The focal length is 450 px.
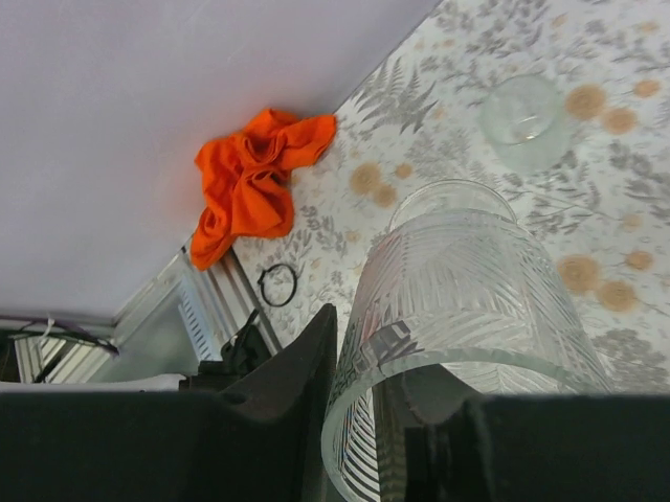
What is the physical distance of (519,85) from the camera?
0.50 m

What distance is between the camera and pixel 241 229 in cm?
64.3

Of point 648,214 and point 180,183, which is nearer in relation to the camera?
point 648,214

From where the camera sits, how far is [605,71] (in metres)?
0.45

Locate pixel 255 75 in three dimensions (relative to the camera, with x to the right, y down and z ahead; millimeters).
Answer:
(-102, -228, 595)

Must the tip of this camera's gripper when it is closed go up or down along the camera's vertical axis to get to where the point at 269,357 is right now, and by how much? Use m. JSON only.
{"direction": "down", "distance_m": 0.122}

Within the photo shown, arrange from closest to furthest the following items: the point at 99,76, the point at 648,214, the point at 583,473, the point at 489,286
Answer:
the point at 583,473, the point at 489,286, the point at 648,214, the point at 99,76

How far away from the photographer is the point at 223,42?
54.2 cm

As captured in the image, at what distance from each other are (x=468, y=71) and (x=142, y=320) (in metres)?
0.64

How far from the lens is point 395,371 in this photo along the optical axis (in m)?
0.09

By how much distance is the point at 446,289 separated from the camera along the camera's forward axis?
0.352ft

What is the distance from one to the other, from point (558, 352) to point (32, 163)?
24.42 inches

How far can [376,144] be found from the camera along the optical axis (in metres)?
0.59

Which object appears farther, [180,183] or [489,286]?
[180,183]

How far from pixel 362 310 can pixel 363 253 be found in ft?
1.47

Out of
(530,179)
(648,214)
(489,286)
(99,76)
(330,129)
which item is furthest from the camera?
(330,129)

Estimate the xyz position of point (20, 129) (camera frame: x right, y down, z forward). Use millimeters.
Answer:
(-345, -134, 512)

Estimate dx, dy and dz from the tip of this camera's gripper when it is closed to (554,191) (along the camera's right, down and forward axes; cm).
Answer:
(22.0, -8.1, 30.8)

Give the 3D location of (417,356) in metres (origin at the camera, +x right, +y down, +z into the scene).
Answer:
(0.017, 0.021, 0.092)

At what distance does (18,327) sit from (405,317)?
786 mm

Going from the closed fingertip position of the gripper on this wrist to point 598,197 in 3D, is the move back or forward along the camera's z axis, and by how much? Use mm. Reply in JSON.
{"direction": "forward", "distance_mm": 283}

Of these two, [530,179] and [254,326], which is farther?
[254,326]

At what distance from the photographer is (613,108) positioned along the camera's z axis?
17.38 inches

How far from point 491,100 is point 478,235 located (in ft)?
1.45

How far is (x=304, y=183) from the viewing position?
648 millimetres

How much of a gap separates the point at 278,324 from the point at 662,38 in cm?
54.0

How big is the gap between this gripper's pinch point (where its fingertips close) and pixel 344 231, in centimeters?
44.5
